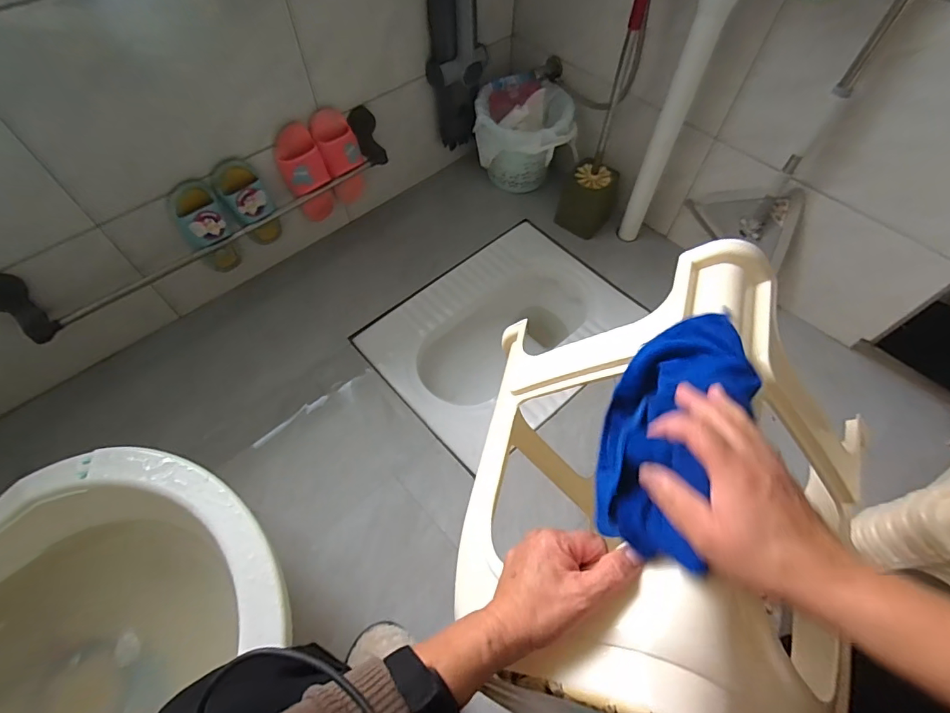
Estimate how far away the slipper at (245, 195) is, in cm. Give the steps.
Edges: (219, 161), (279, 237)
Real size across the view: about 20.2 cm
Apparent size = sqrt((279 - 219)^2 + (237 - 161)^2) = 97 px
Focal length: about 460 px
Distance from the camera = focal length * real size / apparent size = 460 * 20.2 / 97 = 95.8 cm
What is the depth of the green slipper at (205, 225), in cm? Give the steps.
Edges: (175, 185), (237, 266)
Real size across the view: about 20.7 cm
Apparent size = sqrt((237 - 175)^2 + (266 - 185)^2) = 102 px
Distance from the camera = focal length * real size / apparent size = 460 * 20.7 / 102 = 93.4 cm
